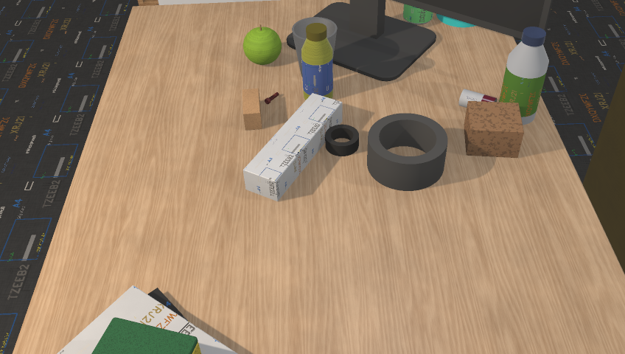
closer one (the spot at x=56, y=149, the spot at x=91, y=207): The spot at x=91, y=207.
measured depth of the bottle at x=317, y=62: 37.7 inches.
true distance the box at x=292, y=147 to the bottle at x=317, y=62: 6.0 inches.
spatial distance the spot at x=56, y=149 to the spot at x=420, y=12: 65.8 inches.
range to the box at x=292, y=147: 34.7 inches.
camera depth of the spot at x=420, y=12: 45.2 inches.
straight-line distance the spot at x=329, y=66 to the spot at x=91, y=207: 15.4 inches.
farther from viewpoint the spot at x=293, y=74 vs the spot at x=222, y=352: The spot at x=293, y=74.
